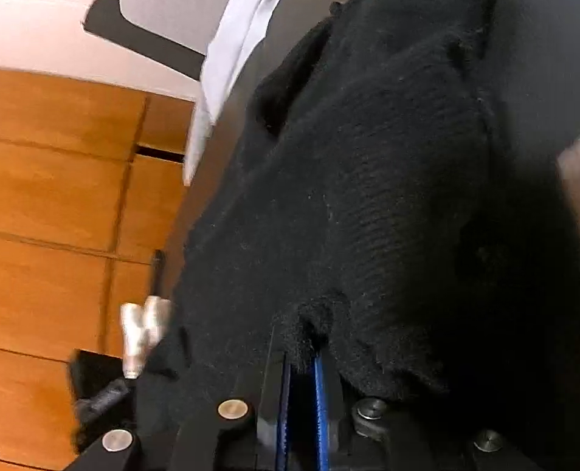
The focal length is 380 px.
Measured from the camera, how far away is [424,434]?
69 millimetres

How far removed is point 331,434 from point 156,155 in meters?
1.394

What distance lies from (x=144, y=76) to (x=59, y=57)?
14.82 inches

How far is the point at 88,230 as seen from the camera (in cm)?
111.9

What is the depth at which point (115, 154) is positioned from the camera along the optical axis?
48.95 inches

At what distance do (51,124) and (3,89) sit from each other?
303 mm

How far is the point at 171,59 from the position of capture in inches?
42.26

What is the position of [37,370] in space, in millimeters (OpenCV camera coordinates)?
(-781, 421, 894)

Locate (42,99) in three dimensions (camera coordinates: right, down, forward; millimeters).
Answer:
(-977, -525, 1143)

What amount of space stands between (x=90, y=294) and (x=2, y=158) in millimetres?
605

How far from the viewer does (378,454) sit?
6.9cm

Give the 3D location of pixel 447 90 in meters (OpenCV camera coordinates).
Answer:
(0.039, -0.036, 0.081)

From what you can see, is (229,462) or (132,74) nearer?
(229,462)

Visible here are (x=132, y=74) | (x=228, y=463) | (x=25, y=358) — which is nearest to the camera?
(x=228, y=463)

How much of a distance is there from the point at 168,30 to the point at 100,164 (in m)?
0.548

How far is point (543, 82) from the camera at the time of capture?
84 mm

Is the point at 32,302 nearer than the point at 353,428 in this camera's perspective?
No

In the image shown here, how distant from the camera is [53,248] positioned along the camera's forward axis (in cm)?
104.0

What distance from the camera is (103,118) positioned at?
1.259m

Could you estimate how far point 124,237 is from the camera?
1.175 m

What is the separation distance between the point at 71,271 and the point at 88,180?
1.090 ft

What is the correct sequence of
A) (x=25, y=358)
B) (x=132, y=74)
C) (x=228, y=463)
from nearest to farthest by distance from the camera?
1. (x=228, y=463)
2. (x=25, y=358)
3. (x=132, y=74)
